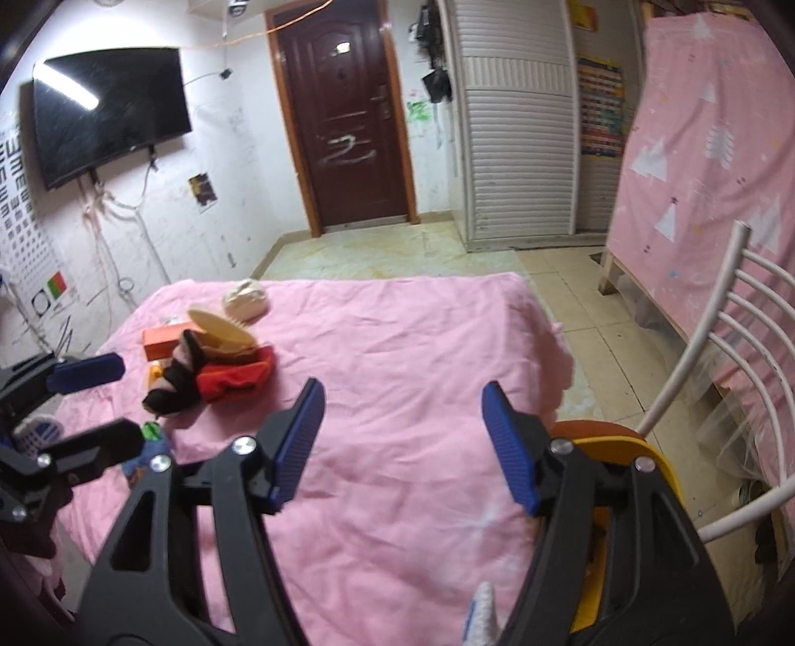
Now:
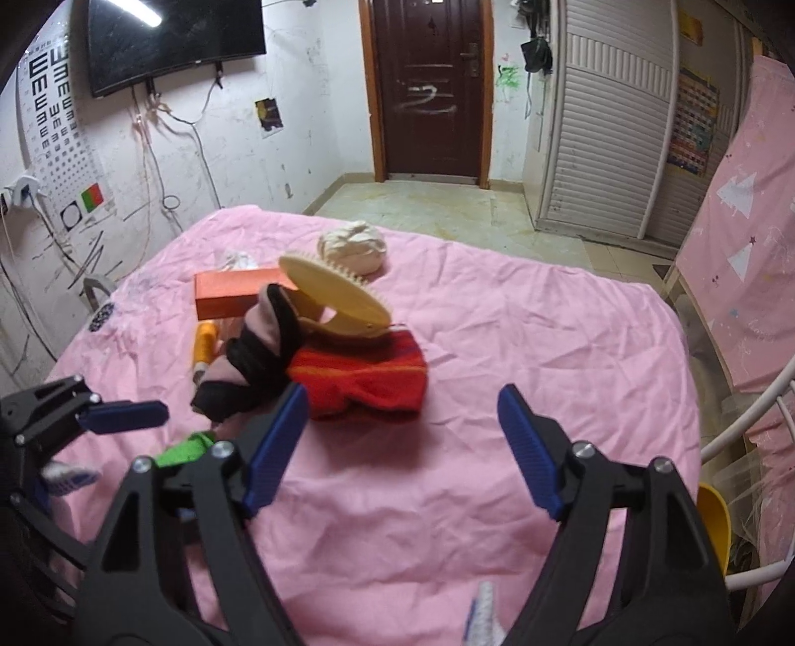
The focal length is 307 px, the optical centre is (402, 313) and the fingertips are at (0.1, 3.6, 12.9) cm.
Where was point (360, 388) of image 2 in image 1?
[229, 378]
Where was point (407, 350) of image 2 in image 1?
[265, 355]
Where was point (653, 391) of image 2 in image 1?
[462, 353]
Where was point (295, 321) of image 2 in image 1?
[200, 348]
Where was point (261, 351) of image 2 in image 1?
[182, 370]
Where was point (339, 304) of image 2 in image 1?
[226, 335]
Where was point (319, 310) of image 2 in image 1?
[219, 343]
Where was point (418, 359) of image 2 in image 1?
[268, 358]
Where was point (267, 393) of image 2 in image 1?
[189, 396]
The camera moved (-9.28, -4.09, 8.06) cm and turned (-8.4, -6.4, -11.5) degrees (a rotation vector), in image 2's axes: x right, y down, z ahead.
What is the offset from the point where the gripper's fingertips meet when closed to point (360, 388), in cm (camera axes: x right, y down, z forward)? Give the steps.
Match in image 1: (229, 378)
Lens distortion: too large to triangulate
Depth: about 13.6 cm
Right of the camera = (x - centre x) * depth / focal length = (360 - 402) * 13.6 / 307 = -1.9 cm
Down from the camera = (y - centre y) * depth / focal length = (388 - 313) * 13.6 / 307 = 3.3 cm
Offset = (right, down, depth) - fingertips = (-1.9, 3.3, 13.6) - (0.1, 3.6, 12.9) = (-2.0, -0.3, 0.7) cm
Between the fingers? maybe
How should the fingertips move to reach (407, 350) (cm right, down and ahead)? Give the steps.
Match in image 1: (265, 355)
Lens distortion: too large to triangulate
Depth: about 17.1 cm
Right of the camera = (x - centre x) * depth / focal length = (407 - 402) * 17.1 / 307 = 0.3 cm
Down from the camera = (y - centre y) * depth / focal length = (350 - 313) * 17.1 / 307 = 2.1 cm
Offset = (right, down, depth) - fingertips = (0.3, 2.1, 17.1) - (0.1, 3.6, 12.9) = (0.2, -1.5, 4.2) cm
Between the fingers? no
